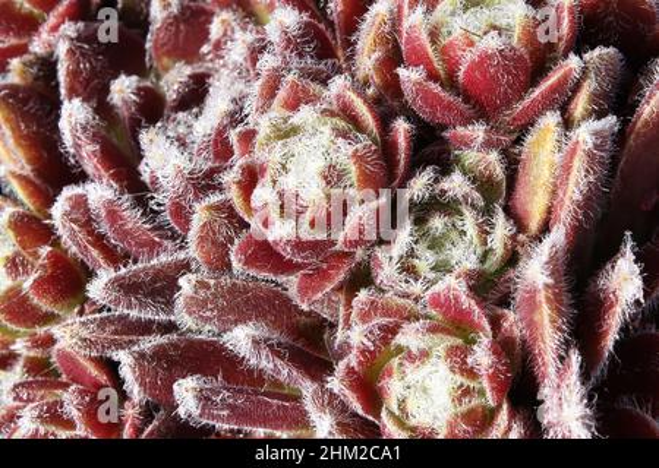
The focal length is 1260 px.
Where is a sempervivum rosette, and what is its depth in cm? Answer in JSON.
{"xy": [312, 185], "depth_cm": 16.5}
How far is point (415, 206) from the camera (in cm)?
17.2
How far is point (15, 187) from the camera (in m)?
0.200
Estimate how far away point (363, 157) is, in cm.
16.5
